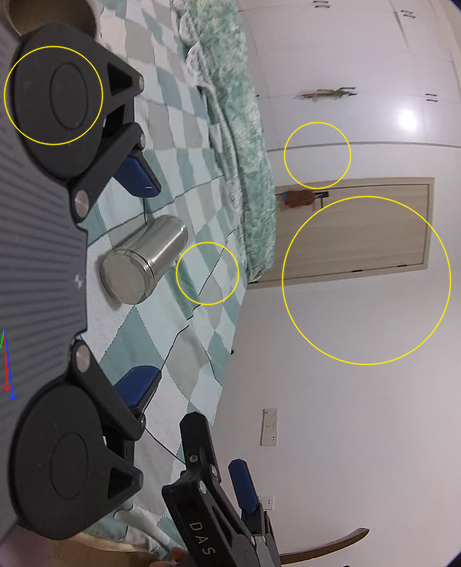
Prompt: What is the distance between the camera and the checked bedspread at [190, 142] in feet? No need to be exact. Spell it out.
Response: two feet

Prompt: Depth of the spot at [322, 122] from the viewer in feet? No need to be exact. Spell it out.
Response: six feet

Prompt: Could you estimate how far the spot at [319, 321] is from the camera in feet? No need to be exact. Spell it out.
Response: seven feet

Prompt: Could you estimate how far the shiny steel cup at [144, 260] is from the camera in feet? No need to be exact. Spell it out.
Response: one foot

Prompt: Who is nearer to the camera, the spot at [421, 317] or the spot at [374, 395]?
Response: the spot at [374, 395]

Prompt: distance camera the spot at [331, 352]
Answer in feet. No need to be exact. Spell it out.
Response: six feet

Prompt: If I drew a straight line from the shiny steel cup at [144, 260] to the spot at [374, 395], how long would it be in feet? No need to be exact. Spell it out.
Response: five feet

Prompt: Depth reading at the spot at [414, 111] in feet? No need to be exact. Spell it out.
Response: five feet

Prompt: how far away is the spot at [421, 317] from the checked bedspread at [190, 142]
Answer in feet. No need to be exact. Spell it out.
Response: seven feet

